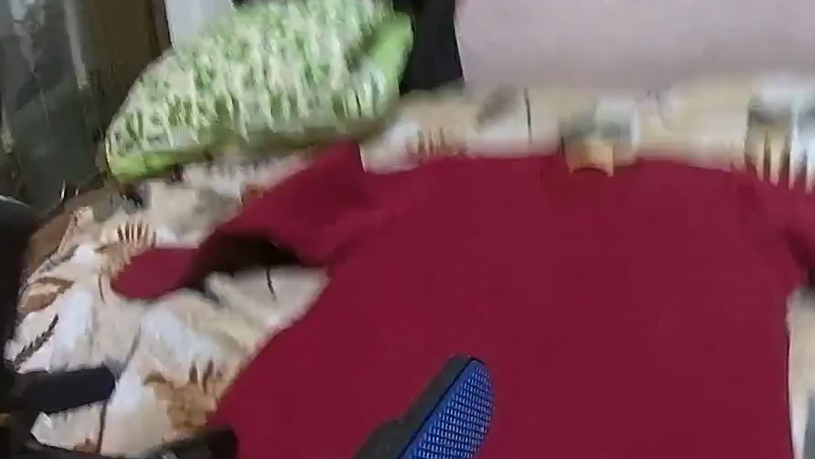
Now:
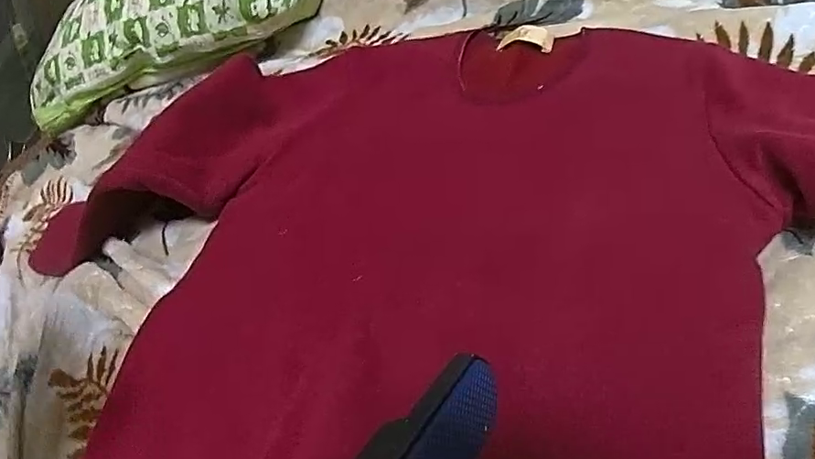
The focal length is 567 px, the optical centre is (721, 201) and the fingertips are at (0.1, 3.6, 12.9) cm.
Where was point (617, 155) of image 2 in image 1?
[674, 239]
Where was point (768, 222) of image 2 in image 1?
[789, 283]
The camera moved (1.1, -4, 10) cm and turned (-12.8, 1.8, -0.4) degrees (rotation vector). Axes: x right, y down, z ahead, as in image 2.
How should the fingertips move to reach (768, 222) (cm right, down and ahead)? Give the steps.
Same point in image 1: (789, 283)
Lens distortion: small
With the camera's turn undone = (789, 283) rotated by (12.8, -1.8, 0.4) degrees = (770, 156)
Disparity in y = 156 − 222 = -66 px
Pixels from centre = 156 − 201 = -45 px
Depth = (focal length × move down − pixels from centre × move ahead) / disparity = (567 × (-4) − (-45) × 10) / (-66) = (-2268 − (-450)) / (-66) = -1818 / (-66) = 27.5 cm
Right of the camera = (x − centre x) × depth / focal length = (768 − 721) × 27.5 / 567 = 2.3 cm
Down from the camera = (y − centre y) × depth / focal length = (222 − 201) × 27.5 / 567 = 1.0 cm
Offset = (right, down, depth) − fingertips = (2.3, 1.0, 27.5) − (0.1, 3.6, 12.9) = (2.2, -2.6, 14.6) cm
Is that point where the fingertips would close? no
